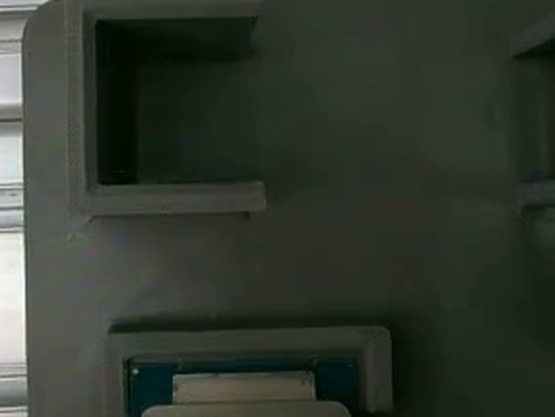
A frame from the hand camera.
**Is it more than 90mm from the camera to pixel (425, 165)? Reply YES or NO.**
YES

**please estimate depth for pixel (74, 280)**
163mm

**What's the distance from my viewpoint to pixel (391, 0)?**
171mm

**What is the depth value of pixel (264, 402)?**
153mm

